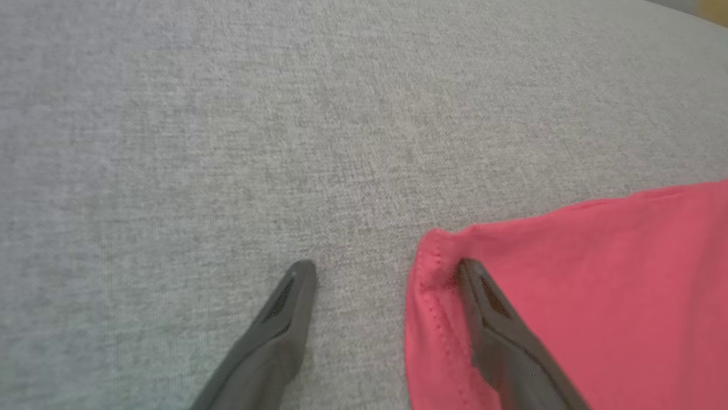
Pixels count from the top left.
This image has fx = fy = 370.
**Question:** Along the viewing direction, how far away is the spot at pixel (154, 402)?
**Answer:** Somewhere near 7.8 centimeters.

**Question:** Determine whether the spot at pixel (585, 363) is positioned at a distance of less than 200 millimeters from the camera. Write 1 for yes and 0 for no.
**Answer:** 1

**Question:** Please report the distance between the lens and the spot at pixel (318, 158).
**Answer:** Roughly 11.8 centimeters from the viewpoint.

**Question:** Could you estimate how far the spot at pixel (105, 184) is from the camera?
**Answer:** Close to 10.0 centimeters.

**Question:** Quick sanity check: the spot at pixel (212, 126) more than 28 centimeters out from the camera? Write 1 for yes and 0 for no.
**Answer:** 0

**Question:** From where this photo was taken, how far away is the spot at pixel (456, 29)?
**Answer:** 17.2 centimeters from the camera.

